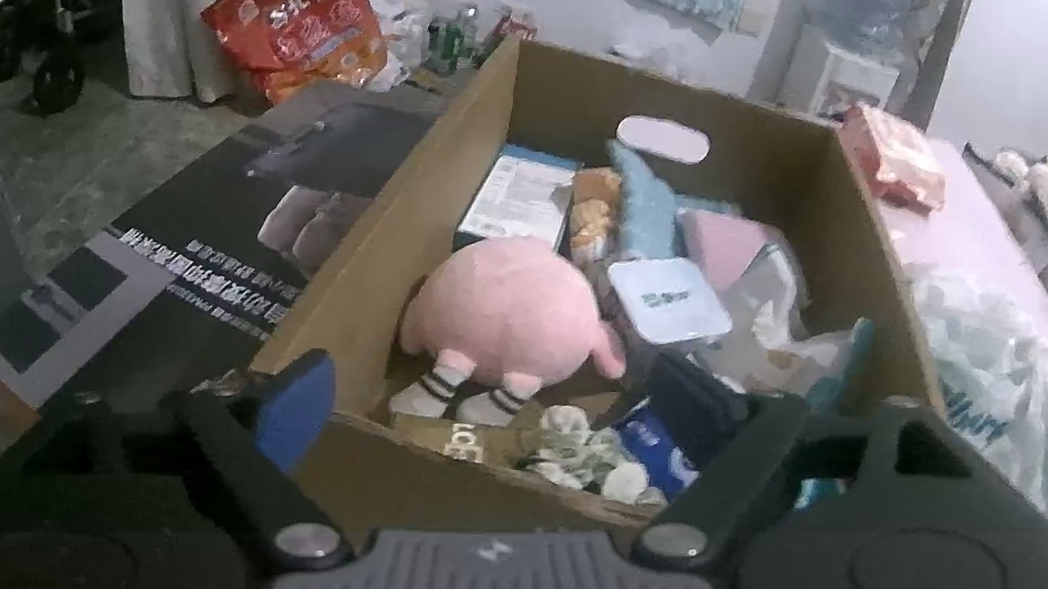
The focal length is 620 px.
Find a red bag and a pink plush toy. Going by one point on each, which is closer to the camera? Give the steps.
Red bag: pixel (299, 21), depth ~ 143.1 cm
Pink plush toy: pixel (507, 314), depth ~ 31.7 cm
Depths: 31.7 < 143.1
Answer: pink plush toy
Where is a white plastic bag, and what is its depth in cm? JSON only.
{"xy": [996, 377], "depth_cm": 26.3}
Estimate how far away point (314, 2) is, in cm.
144.1
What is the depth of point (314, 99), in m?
0.705
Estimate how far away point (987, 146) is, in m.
1.720
